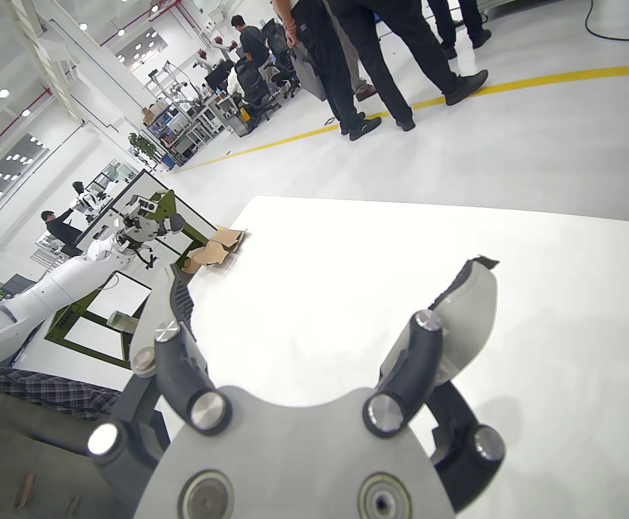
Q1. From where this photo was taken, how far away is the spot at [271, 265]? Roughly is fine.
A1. roughly 547 millimetres

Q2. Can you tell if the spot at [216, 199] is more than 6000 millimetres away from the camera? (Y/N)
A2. N

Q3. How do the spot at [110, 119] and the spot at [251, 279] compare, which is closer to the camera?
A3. the spot at [251, 279]

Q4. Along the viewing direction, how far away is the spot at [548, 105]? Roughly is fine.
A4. roughly 1085 millimetres

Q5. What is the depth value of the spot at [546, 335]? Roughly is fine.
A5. roughly 214 millimetres

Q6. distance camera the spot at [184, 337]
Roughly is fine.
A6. roughly 80 millimetres

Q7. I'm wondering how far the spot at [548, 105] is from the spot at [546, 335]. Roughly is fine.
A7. roughly 1541 millimetres

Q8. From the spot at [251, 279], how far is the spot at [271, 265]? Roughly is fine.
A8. roughly 61 millimetres

